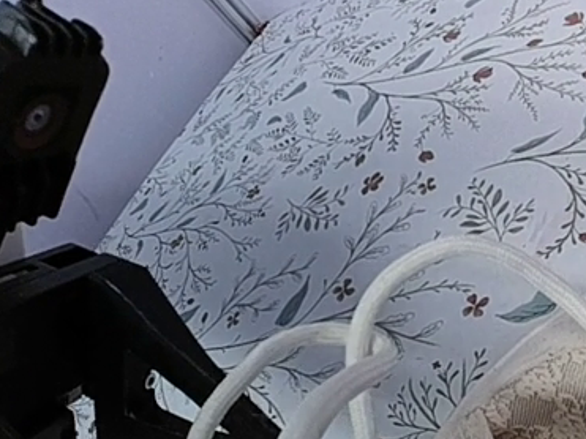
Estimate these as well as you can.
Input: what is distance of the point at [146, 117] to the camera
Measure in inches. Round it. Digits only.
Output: 29
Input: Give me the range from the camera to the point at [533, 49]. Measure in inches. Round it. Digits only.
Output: 12
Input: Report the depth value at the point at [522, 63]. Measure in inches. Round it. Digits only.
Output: 12
